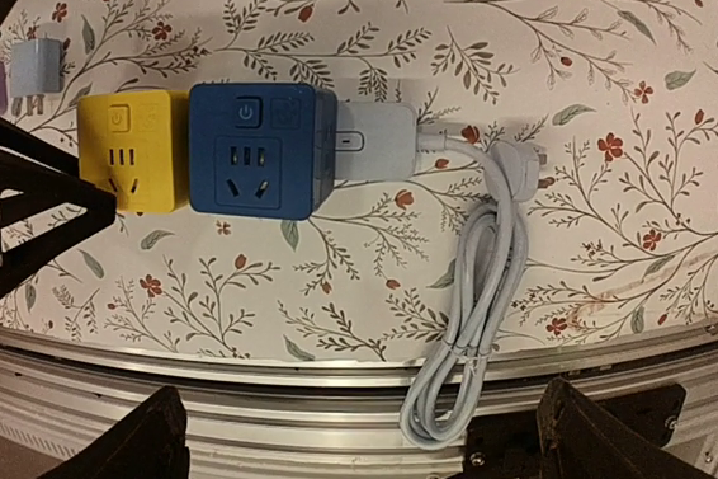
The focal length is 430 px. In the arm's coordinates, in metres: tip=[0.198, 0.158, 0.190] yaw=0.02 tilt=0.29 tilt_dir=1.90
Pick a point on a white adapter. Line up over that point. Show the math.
White adapter: at (374, 141)
Spot straight below the gripper: (385, 227)
Offset right in the image ≈ -0.005 m
Offset up in the image ≈ 0.055 m
Image right, in the arm's axes = (cos(yaw), sin(yaw)) = (cos(0.02), sin(0.02)) = (1.000, 0.020)
Image up, in the arm's axes = (-sin(yaw), cos(yaw)) = (-0.020, 1.000)
Move = offset right × image right + offset up × image up = -0.005 × (1.000, 0.020) + 0.055 × (-0.020, 1.000) = (-0.006, 0.055) m
Target = tip + move = (0.198, 0.158) + (-0.006, 0.055) = (0.192, 0.213) m
Length of the move = √((-0.006)² + 0.055²) = 0.055 m
Already lined up (within 0.02 m)? 0.055 ≥ 0.02, so no
